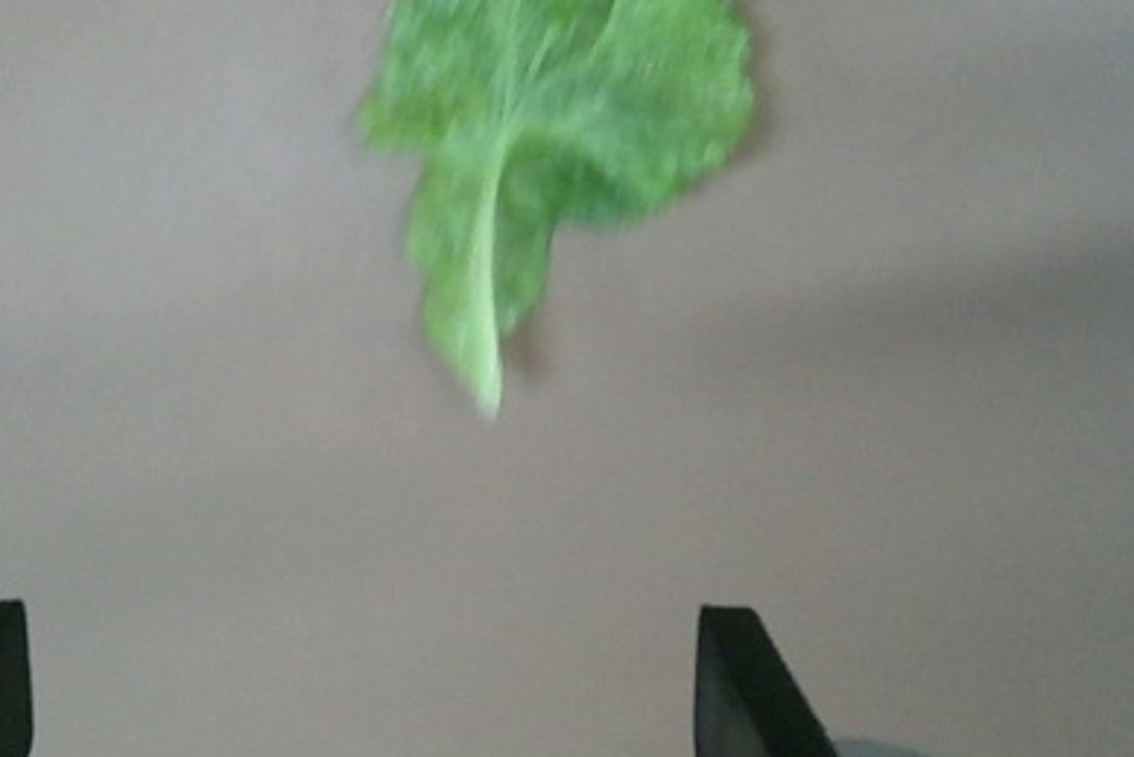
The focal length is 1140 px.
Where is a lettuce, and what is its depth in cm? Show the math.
Position in the image: (562, 74)
Endpoints: (394, 6), (630, 220)
Size in the image = √((630 − 394)² + (220 − 6)²) = 319 px
Real size ≈ 11.1 cm
Distance = focal length × real size ÷ size in the image = 1140 × 11.1 ÷ 319 = 39.7 cm
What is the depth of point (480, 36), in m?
0.385
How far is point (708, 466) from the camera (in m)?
0.395
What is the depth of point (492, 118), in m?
0.384
